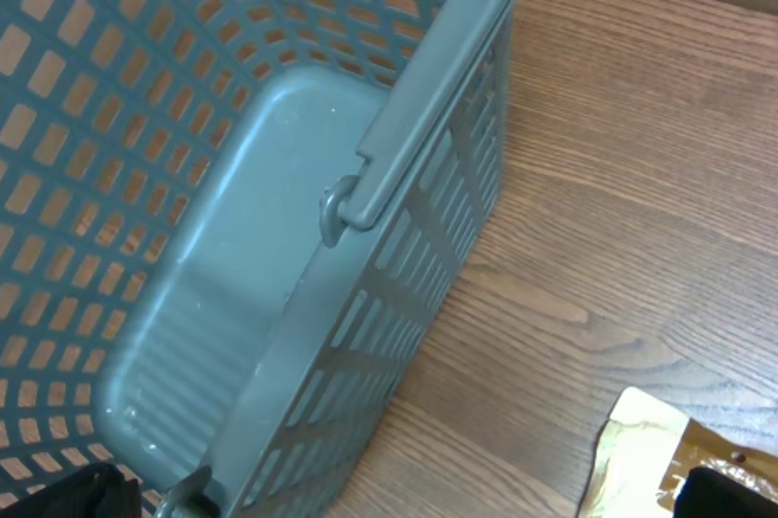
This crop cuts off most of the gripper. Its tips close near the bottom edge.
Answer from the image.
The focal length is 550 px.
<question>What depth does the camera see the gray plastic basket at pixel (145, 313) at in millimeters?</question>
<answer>around 469 millimetres</answer>
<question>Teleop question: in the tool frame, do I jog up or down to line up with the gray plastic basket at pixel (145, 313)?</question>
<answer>down</answer>
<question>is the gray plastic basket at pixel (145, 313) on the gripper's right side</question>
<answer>no</answer>
